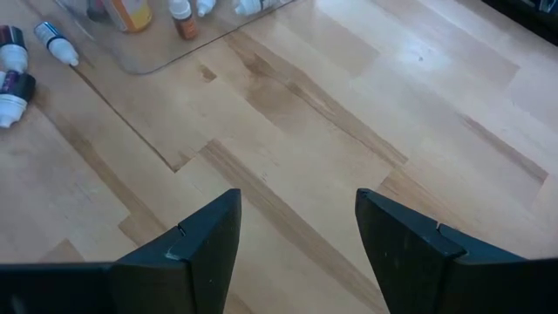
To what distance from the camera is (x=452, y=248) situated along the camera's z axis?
6.2cm

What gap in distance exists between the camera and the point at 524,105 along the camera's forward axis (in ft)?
0.87

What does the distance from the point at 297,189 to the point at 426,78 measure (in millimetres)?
169

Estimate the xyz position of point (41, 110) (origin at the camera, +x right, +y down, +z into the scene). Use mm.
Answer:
(-204, -40, 242)

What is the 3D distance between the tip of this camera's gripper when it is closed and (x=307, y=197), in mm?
119

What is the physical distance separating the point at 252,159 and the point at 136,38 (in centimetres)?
16.8

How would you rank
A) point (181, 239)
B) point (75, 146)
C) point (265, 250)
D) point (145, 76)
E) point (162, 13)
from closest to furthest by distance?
1. point (181, 239)
2. point (265, 250)
3. point (75, 146)
4. point (145, 76)
5. point (162, 13)

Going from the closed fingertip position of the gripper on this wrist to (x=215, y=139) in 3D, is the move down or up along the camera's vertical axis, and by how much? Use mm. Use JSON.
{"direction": "up", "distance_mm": 32}

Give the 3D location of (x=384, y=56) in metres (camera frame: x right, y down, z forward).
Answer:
(0.106, -0.099, 0.279)

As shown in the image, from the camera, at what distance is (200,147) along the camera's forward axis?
23.7cm

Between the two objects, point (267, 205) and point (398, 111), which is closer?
point (267, 205)

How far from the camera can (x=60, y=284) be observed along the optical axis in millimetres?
34

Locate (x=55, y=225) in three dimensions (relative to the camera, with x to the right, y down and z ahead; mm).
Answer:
(-167, 52, 210)

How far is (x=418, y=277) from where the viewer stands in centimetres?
6.8

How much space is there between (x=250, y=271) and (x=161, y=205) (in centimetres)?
8.5

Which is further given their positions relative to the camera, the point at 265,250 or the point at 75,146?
the point at 75,146

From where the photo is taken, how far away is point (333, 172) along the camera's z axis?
0.23m

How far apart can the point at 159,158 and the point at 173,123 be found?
1.29 inches

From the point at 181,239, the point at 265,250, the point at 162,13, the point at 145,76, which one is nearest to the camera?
the point at 181,239

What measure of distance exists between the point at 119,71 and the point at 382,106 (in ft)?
0.80

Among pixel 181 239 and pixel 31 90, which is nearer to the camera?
pixel 181 239

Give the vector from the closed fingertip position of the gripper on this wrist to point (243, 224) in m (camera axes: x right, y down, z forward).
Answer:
(-0.037, 0.034, 0.108)

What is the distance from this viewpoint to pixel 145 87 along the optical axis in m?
0.26

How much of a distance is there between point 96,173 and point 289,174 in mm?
155

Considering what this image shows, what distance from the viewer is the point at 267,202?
0.735 ft

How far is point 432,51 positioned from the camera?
284 mm

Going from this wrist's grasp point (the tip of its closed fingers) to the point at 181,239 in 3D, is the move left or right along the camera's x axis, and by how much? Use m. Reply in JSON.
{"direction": "left", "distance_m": 0.033}
